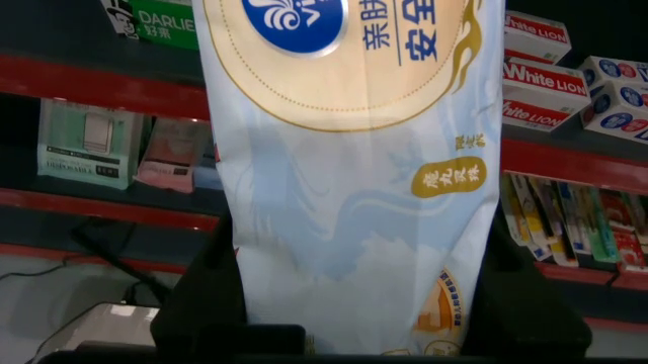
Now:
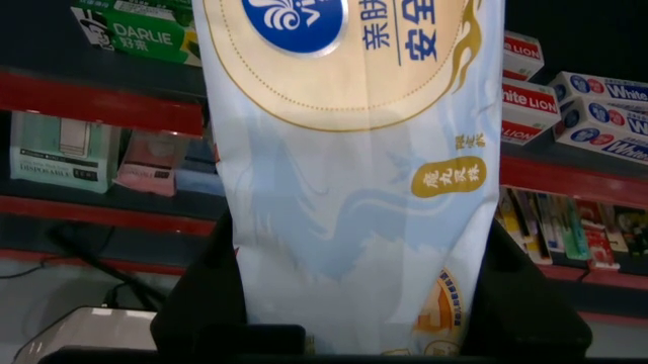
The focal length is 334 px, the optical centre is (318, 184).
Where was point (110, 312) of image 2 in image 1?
[128, 309]
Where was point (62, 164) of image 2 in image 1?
[85, 161]
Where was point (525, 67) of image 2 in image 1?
[552, 51]
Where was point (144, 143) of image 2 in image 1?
[164, 140]
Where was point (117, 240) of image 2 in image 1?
[136, 239]
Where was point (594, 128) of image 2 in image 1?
[627, 113]
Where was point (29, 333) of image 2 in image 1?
[55, 326]
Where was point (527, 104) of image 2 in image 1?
[554, 87]
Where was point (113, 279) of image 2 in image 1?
[132, 278]
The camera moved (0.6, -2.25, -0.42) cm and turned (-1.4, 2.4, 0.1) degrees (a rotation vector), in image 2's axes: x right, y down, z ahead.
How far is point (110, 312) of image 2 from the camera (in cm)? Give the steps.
Match in image 1: (128, 309)
Lens distortion: small
Corrected for the turn = (128, 309) rotated by (1.4, -2.4, -0.1) degrees = (111, 303)
Parallax in y = 303 - 312 = -9 px, too small to triangulate
Depth ≈ 96.6 cm
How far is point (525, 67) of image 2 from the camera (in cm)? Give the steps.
Match in image 1: (552, 51)
Lens distortion: small
Corrected for the turn = (552, 51) rotated by (1.4, -2.4, -0.1) degrees = (534, 45)
Parallax in y = 45 - 67 = -22 px
Pixels from centre = 45 - 184 = -139 px
Depth = (focal length * move down - pixels from centre * move ahead) / parallax = (334 * (-2.25) - (-139) * (-0.42)) / (-22) = (-751.5 - 58.38) / (-22) = -809.88 / (-22) = 36.8 cm
